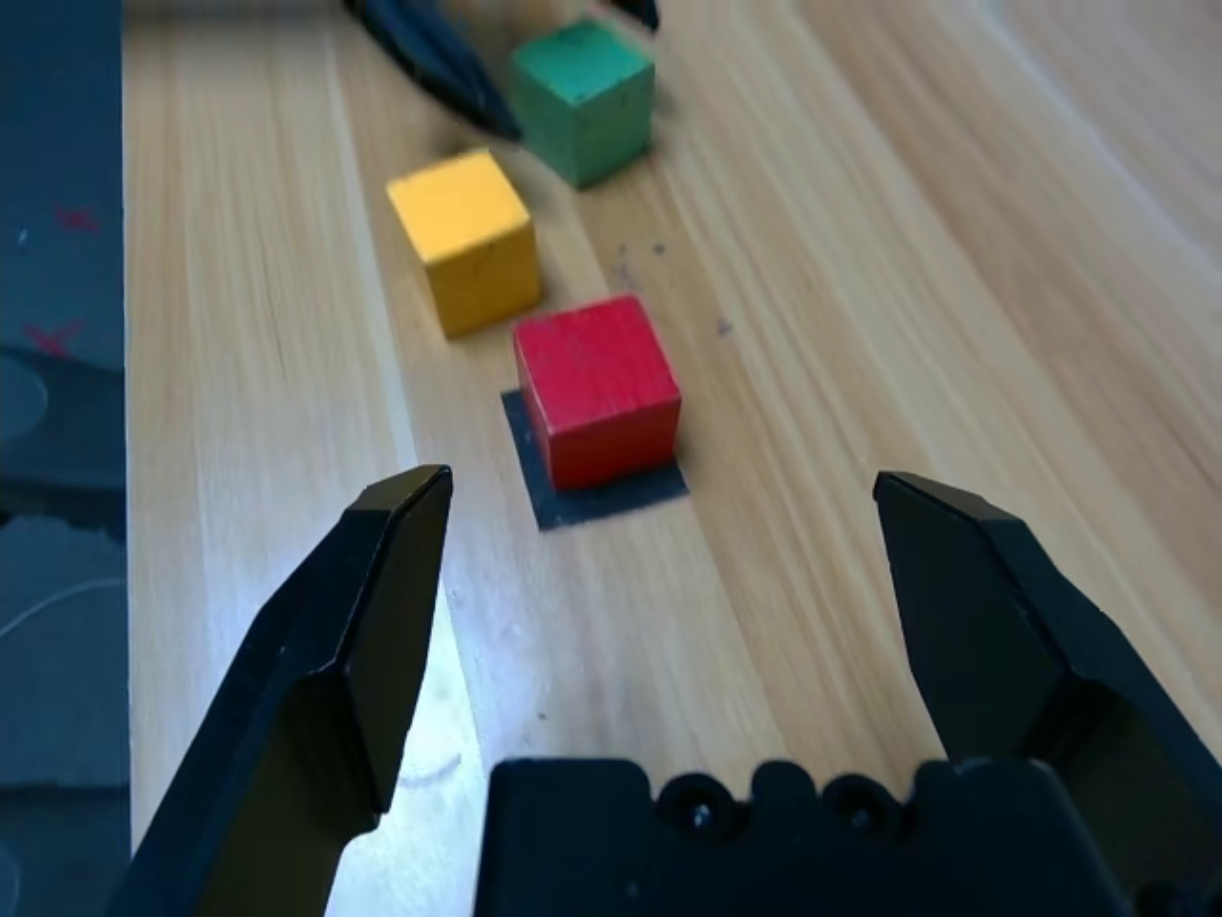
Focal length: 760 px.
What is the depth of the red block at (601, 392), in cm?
23.4
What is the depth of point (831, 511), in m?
0.24
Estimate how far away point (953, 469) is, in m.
0.25
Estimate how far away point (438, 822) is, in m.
0.19
